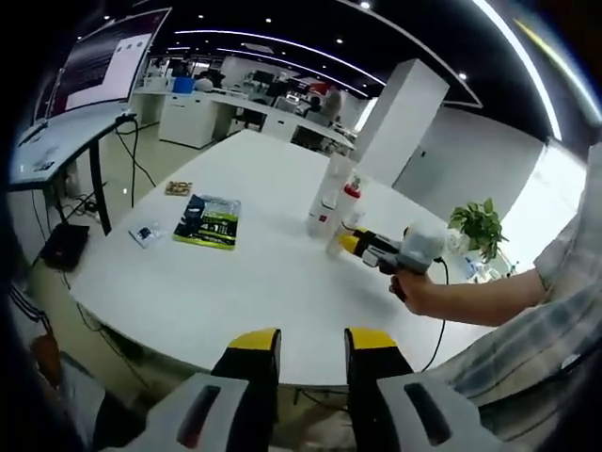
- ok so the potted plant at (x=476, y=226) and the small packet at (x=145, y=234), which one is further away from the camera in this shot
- the potted plant
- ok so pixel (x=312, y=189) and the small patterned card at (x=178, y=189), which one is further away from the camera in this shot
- pixel (x=312, y=189)
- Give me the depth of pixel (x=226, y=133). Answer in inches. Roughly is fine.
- 109 in
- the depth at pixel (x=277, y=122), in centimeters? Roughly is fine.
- 203 cm
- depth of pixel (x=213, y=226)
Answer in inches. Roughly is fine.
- 13 in
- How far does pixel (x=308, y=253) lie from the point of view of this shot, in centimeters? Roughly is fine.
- 40 cm
